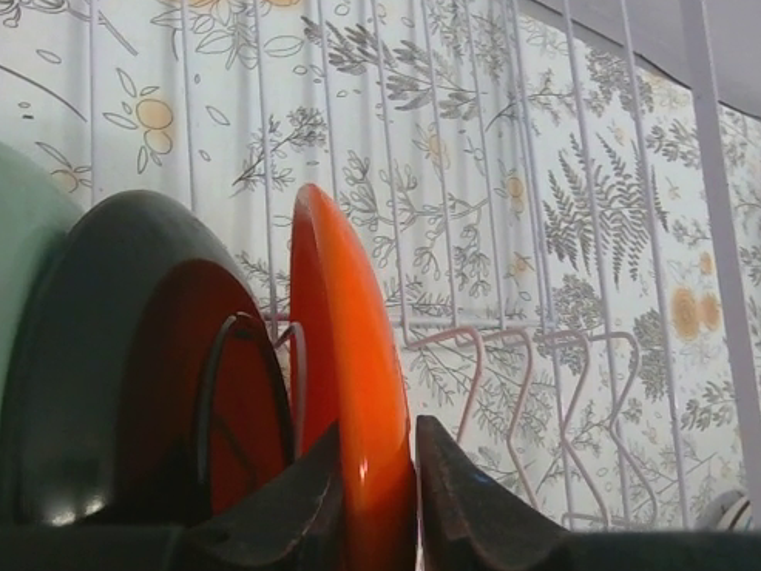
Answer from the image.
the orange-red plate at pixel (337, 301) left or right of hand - left
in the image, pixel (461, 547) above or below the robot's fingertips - below
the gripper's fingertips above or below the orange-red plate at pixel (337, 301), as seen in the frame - below
